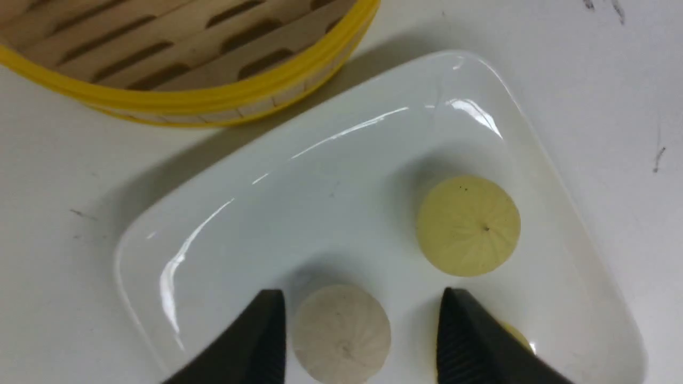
Measure the spot at pixel (538, 196) to the spot at pixel (500, 218), straight line. I need it in cm. Answer: Just about 4.9 cm.
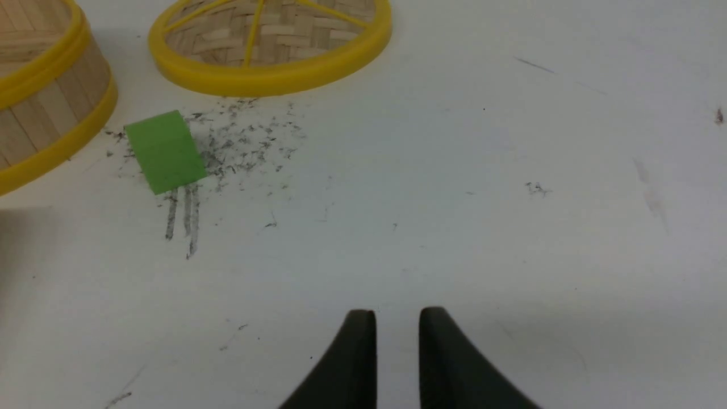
Measure the spot at pixel (323, 220) to the spot at pixel (654, 339), straight line. I need it in cm. Answer: Just about 18.0 cm.
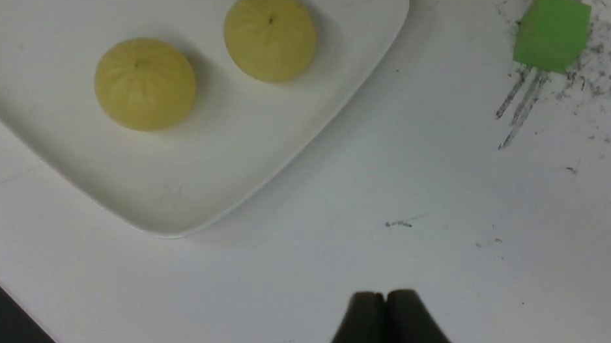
Measure the spot at pixel (524, 219) to the spot at pixel (412, 245), straight line. I need it in cm. Answer: Just about 7.4 cm.
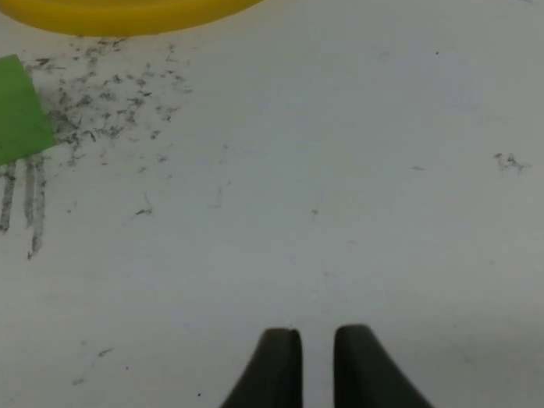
Measure the spot at pixel (118, 313) to the spot at pixel (266, 21), straight line. I need it in cm. Answer: Just about 21.4 cm.
